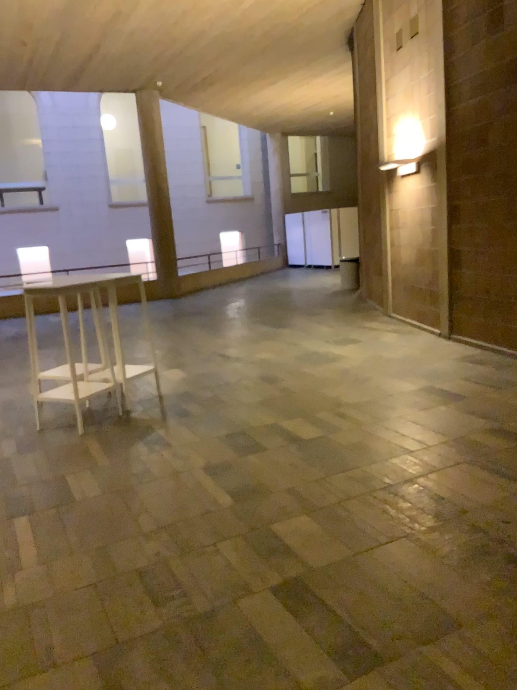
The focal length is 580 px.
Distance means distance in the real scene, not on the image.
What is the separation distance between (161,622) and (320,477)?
4.66ft

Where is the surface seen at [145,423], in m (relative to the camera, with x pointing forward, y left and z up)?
(4.62, 0.90, -0.69)

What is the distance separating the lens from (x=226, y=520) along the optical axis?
2986mm

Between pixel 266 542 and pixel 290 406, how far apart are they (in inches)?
80.9

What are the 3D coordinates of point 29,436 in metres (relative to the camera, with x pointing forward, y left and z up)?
(4.49, 1.77, -0.77)

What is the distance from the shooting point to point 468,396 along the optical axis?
466cm

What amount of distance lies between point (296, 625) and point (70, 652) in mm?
840

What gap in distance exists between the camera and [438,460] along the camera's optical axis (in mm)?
3500

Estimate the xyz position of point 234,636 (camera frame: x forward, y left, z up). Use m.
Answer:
(2.13, 0.09, -1.10)

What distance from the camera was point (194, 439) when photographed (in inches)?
165

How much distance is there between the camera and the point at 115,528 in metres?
2.99

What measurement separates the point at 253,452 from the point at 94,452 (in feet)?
3.73

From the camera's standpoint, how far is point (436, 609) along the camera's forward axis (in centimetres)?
219

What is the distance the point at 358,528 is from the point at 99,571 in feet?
4.04

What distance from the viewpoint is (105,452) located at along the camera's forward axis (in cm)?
405

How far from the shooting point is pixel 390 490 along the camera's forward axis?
318cm

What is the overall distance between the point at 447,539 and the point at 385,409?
1878 millimetres

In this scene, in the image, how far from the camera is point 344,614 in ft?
7.21
